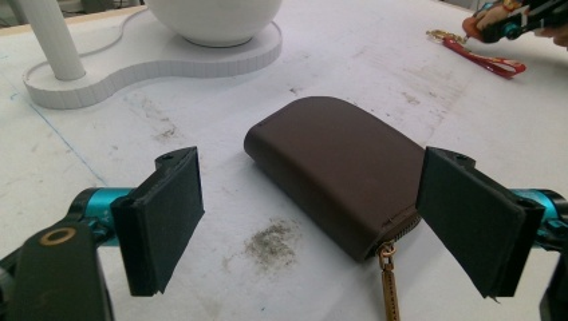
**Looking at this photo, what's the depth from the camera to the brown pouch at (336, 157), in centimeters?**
17.3 cm.

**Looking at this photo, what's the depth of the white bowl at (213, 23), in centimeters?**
25.1 cm.

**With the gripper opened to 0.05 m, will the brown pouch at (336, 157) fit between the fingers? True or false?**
False.

